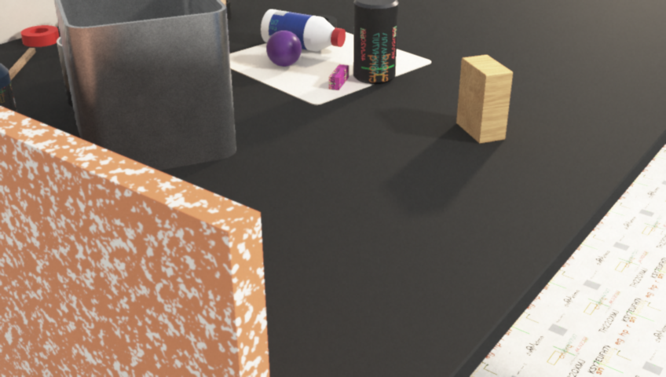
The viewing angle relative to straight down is 61 deg.
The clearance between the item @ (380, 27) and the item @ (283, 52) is 91 mm.
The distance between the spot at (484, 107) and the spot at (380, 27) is 237 mm.
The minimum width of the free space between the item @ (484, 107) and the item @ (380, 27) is 166 mm.
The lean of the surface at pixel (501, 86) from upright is 0 deg.
